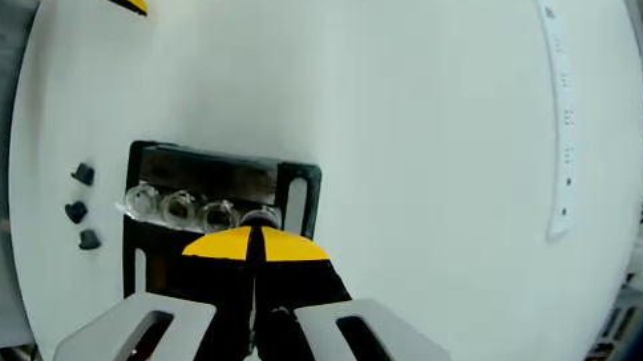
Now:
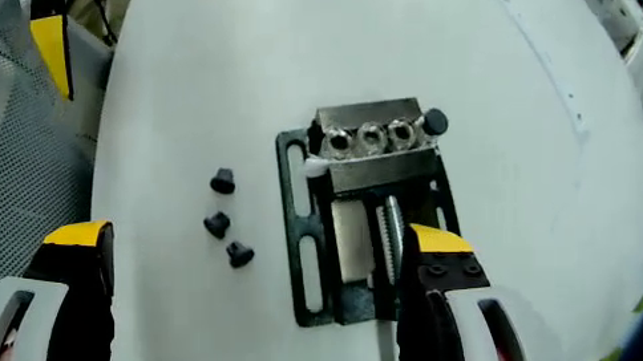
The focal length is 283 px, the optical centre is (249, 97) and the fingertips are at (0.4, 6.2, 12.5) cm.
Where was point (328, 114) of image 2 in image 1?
[153, 161]
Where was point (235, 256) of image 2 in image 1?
[84, 244]
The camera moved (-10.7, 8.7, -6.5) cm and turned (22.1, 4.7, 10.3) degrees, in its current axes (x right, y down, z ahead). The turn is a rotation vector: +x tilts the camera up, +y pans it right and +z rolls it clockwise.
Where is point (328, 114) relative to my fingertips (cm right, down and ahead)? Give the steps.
Match in image 1: (153, 161)
Lens distortion: small
Corrected for the turn = (153, 161) rotated by (-22.1, -4.7, -10.3) degrees = (131, 323)
Parallax in y = 323 - 114 = 209 px
Pixels from centre = 323 - 97 = 226 px
Depth = (focal length × move down - pixels from centre × move ahead) / parallax = (283 × 8.7 - 226 × (-6.5)) / 209 = (2462.1 - (-1469)) / 209 = 3931.1 / 209 = 18.8 cm
Right of the camera ≈ 5.5 cm
Down from the camera ≈ 1.2 cm
From the fingertips = (right, down, depth) - fingertips = (5.5, 1.2, 18.8) - (0.4, 6.2, 12.5) = (5.1, -5.0, 6.3) cm
Between the fingers? no
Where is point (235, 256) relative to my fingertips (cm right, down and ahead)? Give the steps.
Match in image 1: (84, 244)
Lens distortion: too large to triangulate
Estimated depth ≈ 16.8 cm
Right of the camera ≈ -0.9 cm
Down from the camera ≈ 10.7 cm
From the fingertips = (right, down, depth) - fingertips = (-0.9, 10.7, 16.8) - (0.4, 6.2, 12.5) = (-1.3, 4.5, 4.3) cm
Between the fingers? no
